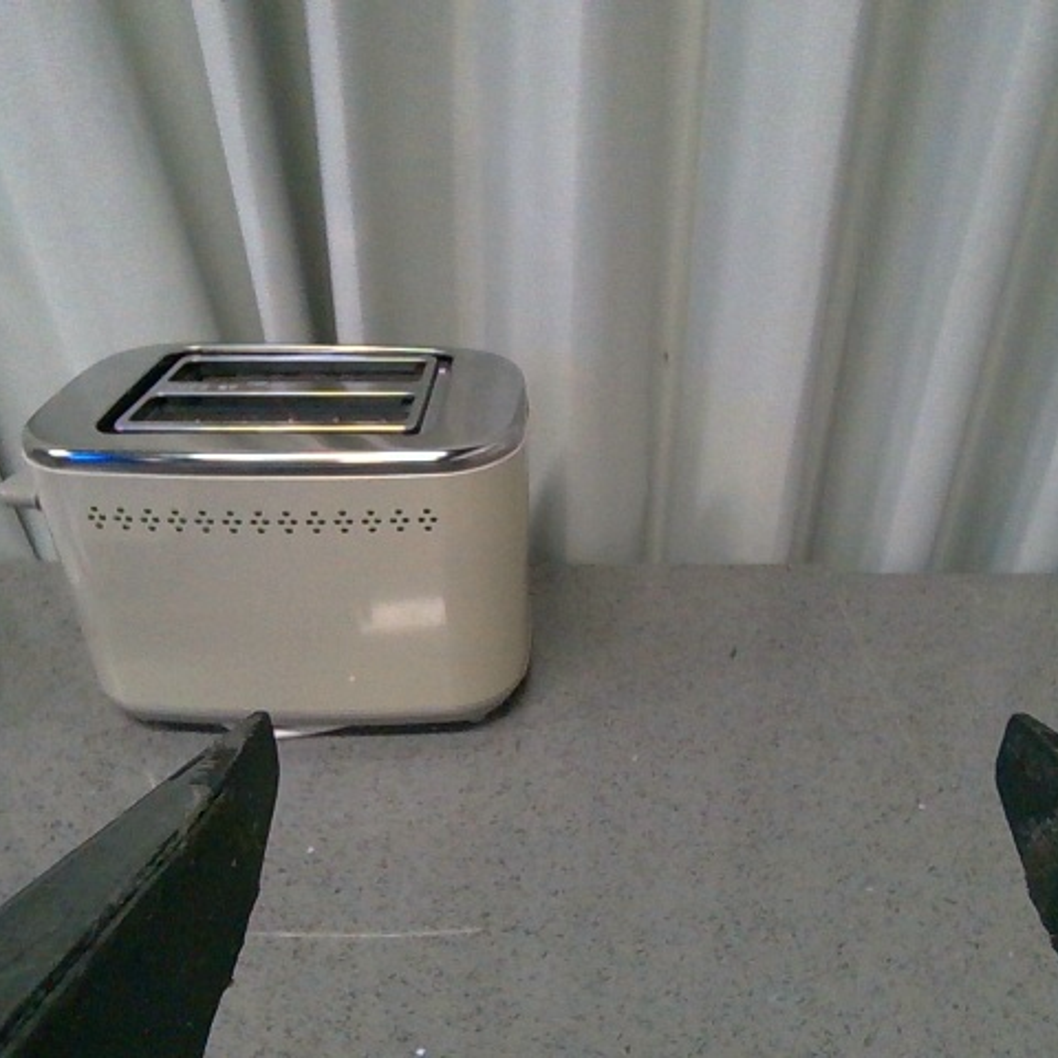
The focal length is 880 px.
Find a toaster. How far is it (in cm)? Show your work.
Location: (289, 523)
Endpoints: (54, 536), (525, 536)
Apparent size = 525 - 54 = 471 px
True size ≈ 23.5 cm
Depth = focal length × true size / apparent size = 880 × 23.5 / 471 = 43.9 cm
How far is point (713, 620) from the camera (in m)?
0.607
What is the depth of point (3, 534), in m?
0.657
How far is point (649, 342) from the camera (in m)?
0.639
